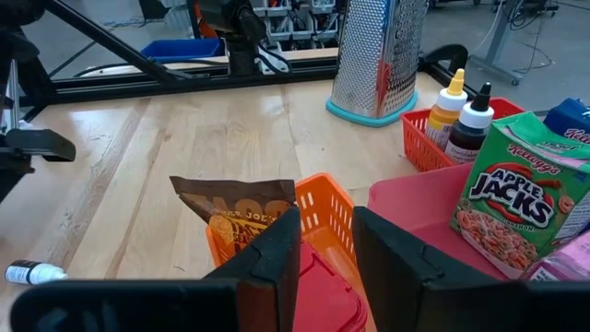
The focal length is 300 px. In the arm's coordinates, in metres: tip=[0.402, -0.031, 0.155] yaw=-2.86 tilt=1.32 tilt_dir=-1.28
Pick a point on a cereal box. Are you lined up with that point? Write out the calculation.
Cereal box: pixel (521, 213)
Going straight down, the gripper lands at: (323, 320)
Gap right in the image ≈ 0.155 m
Gap up in the image ≈ 0.084 m
Image right, in the arm's axes = (cos(yaw), sin(yaw)) = (cos(-2.86), sin(-2.86)) = (-0.961, -0.278)
Image up, in the arm's axes = (-sin(yaw), cos(yaw)) = (0.278, -0.961)
Move = gap right × image right + gap up × image up = 0.155 × (-0.961, -0.278) + 0.084 × (0.278, -0.961) = (-0.126, -0.124) m
New position = tip + move = (0.402, -0.031) + (-0.126, -0.124) = (0.276, -0.155) m
Length of the move = √((-0.126)² + (-0.124)²) = 0.177 m
Lined up (within 0.02 m)? 0.177 ≥ 0.02, so no
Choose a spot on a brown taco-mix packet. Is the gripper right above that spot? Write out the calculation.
Brown taco-mix packet: pixel (236, 206)
Going straight down, the gripper lands at: (323, 320)
Gap right in the image ≈ -0.049 m
Gap up in the image ≈ 0.057 m
Image right, in the arm's axes = (cos(yaw), sin(yaw)) = (cos(-2.86), sin(-2.86)) = (-0.961, -0.278)
Image up, in the arm's axes = (-sin(yaw), cos(yaw)) = (0.278, -0.961)
Move = gap right × image right + gap up × image up = -0.049 × (-0.961, -0.278) + 0.057 × (0.278, -0.961) = (0.063, -0.041) m
New position = tip + move = (0.402, -0.031) + (0.063, -0.041) = (0.465, -0.072) m
Length of the move = √(0.063² + (-0.041)²) = 0.075 m
Lined up (within 0.02 m)? 0.075 ≥ 0.02, so no
